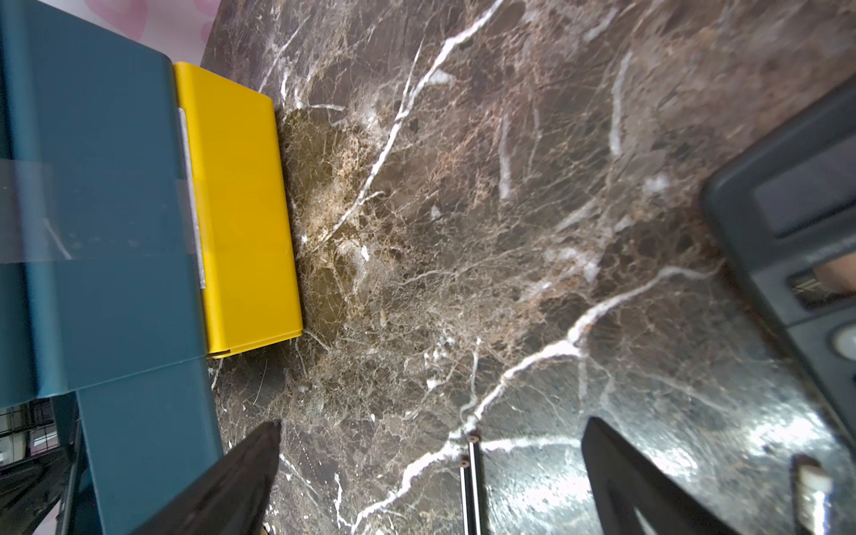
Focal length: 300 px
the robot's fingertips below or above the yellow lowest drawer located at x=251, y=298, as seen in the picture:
below
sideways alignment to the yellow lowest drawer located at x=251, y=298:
5 inches left
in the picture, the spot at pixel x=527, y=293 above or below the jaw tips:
above
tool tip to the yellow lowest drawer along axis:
5 inches
